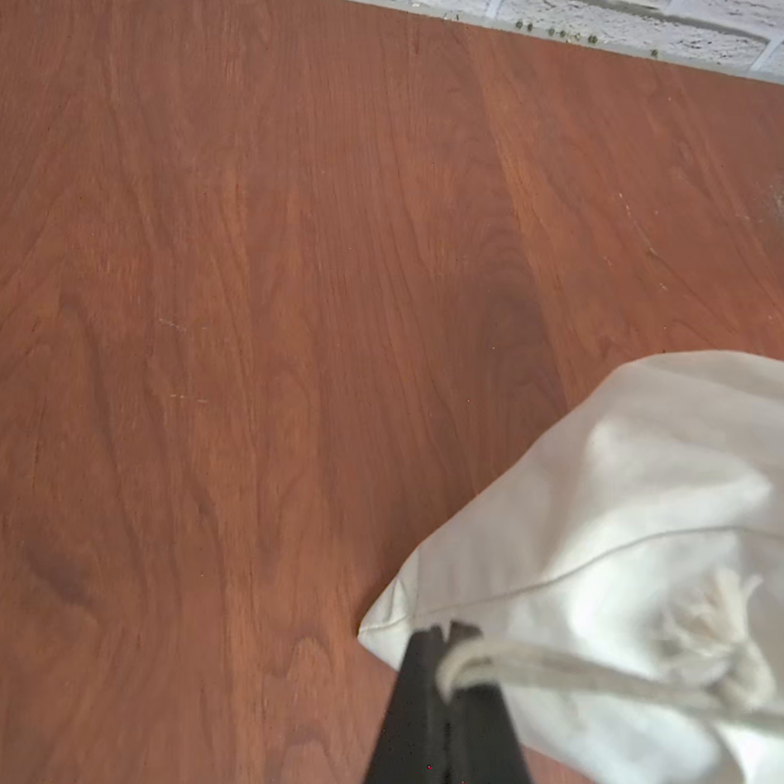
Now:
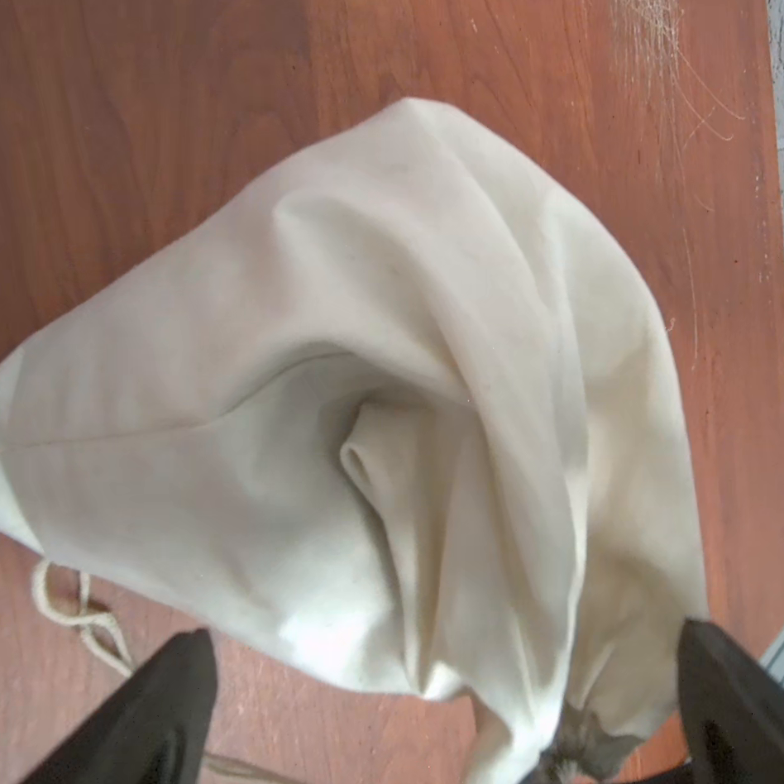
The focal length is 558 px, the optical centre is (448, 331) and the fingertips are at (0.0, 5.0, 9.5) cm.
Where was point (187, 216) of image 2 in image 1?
[489, 460]
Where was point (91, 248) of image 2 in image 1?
[438, 489]
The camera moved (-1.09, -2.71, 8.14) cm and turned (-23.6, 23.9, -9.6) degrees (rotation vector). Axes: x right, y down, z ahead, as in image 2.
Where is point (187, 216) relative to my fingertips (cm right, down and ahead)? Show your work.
Match in image 1: (489, 460)
Lens distortion: small
Without the rotation = (489, 460) rotated by (23.6, -23.9, 9.6) degrees = (243, 209)
Parallax in x = 243 − 187 = 56 px
Pixels from centre = 243 − 448 = -205 px
Depth = (focal length × move right − pixels from centre × move ahead) / parallax = (558 × (-1.09) − (-205) × 8.14) / 56 = (-608.22 − (-1668.7)) / 56 = 1060.48 / 56 = 18.9 cm
Right of the camera ≈ -8.9 cm
Down from the camera ≈ -3.7 cm
Offset = (right, down, depth) − fingertips = (-8.9, -3.7, 18.9) − (0.0, 5.0, 9.5) = (-8.9, -8.7, 9.4) cm
Is that point where the fingertips would close? no
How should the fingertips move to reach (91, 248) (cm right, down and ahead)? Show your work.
Match in image 1: (438, 489)
Lens distortion: small
Without the rotation = (438, 489) rotated by (23.6, -23.9, 9.6) degrees = (181, 231)
Parallax in x = 181 − 91 = 90 px
Pixels from centre = 181 − 448 = -267 px
Depth = (focal length × move right − pixels from centre × move ahead) / parallax = (558 × (-1.09) − (-267) × 8.14) / 90 = (-608.22 − (-2173.38)) / 90 = 1565.16 / 90 = 17.4 cm
Right of the camera ≈ -11.2 cm
Down from the camera ≈ -2.4 cm
Offset = (right, down, depth) − fingertips = (-11.2, -2.4, 17.4) − (0.0, 5.0, 9.5) = (-11.2, -7.4, 7.9) cm
Is that point where the fingertips would close? no
